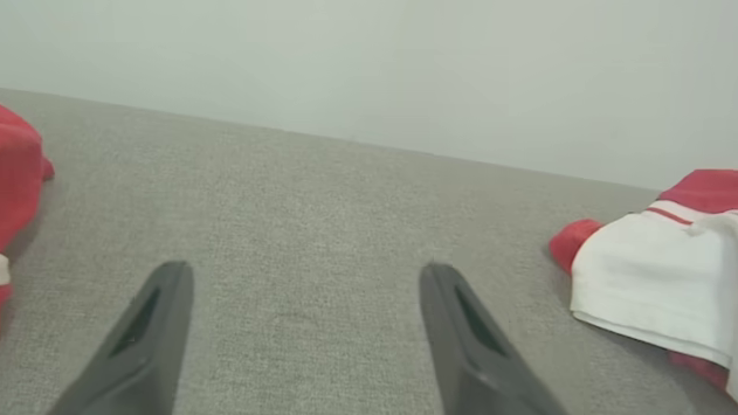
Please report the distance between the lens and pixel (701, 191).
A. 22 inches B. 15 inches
B.
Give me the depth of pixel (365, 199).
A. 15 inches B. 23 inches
A.
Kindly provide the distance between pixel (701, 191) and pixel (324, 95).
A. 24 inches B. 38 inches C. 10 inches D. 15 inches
D.
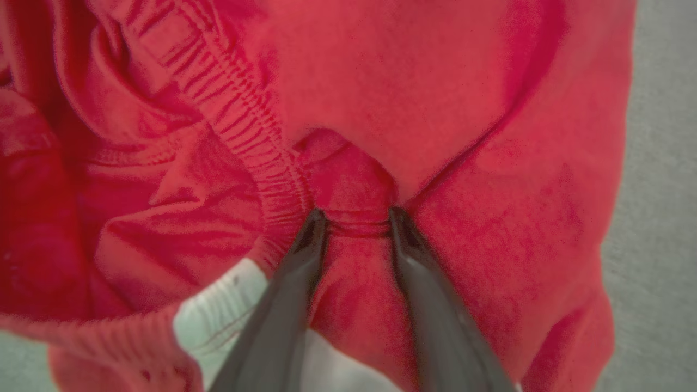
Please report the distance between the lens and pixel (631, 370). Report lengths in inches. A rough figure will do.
3 inches
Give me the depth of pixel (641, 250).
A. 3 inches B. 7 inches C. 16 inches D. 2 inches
A.
